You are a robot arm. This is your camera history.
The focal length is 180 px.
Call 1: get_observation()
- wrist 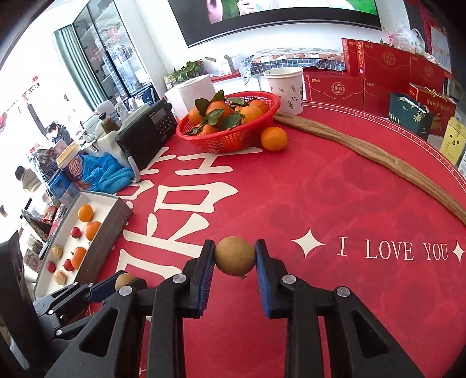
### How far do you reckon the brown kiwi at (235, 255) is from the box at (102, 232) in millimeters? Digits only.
199

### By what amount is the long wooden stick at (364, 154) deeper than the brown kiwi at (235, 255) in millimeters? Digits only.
78

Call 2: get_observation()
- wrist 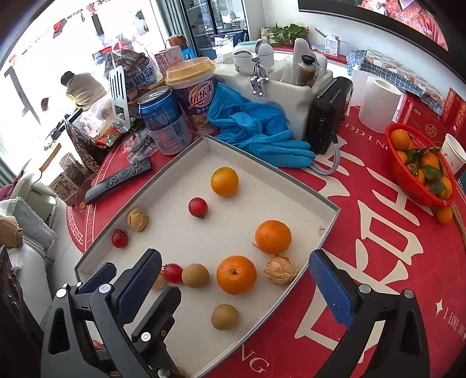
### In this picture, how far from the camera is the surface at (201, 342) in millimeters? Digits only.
139

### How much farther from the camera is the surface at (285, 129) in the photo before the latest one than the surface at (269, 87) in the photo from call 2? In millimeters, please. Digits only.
61

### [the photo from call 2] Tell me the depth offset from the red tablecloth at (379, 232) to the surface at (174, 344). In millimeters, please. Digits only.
-30

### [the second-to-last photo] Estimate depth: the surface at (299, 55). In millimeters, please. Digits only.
971

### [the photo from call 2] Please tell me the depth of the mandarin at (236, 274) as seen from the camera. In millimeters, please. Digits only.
147

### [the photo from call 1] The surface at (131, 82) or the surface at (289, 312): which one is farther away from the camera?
surface at (131, 82)

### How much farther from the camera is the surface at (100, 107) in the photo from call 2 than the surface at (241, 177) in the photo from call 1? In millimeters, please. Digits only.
129

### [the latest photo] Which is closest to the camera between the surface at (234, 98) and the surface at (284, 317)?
surface at (284, 317)

